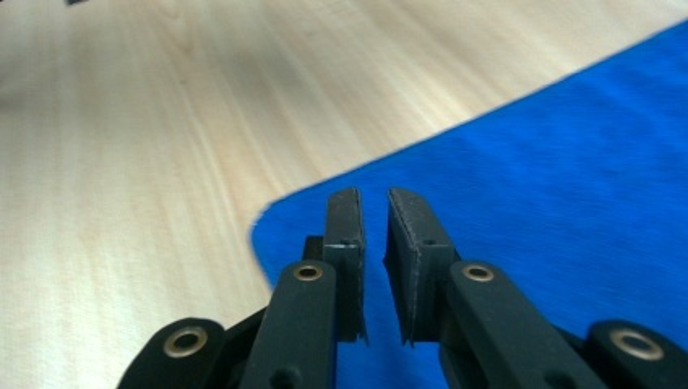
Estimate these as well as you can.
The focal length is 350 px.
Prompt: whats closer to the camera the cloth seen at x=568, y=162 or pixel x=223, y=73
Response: the cloth seen at x=568, y=162

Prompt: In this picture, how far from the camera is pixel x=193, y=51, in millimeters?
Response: 217 mm

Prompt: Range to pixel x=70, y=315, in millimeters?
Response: 139 mm

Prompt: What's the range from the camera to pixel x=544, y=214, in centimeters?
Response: 14.3 cm

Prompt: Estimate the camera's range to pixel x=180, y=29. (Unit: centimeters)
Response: 23.0 cm

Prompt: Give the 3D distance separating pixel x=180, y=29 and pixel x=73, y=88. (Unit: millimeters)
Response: 73 mm

